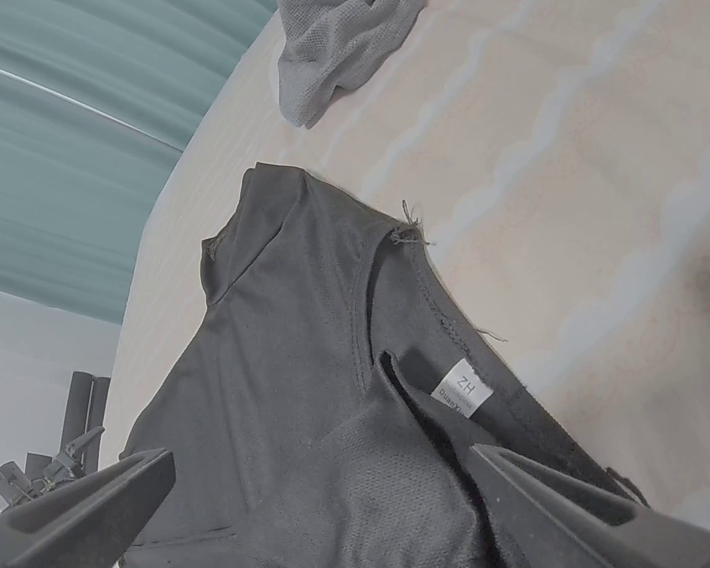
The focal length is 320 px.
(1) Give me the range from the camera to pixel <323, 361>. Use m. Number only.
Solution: 0.185
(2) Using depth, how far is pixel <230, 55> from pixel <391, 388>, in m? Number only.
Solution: 1.581
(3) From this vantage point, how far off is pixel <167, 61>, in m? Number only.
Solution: 1.093
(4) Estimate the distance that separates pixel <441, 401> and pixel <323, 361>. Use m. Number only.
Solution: 0.079
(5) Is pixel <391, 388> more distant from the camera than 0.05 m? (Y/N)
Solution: Y
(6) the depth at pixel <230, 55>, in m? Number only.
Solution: 1.174
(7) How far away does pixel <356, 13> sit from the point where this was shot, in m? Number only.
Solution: 0.217
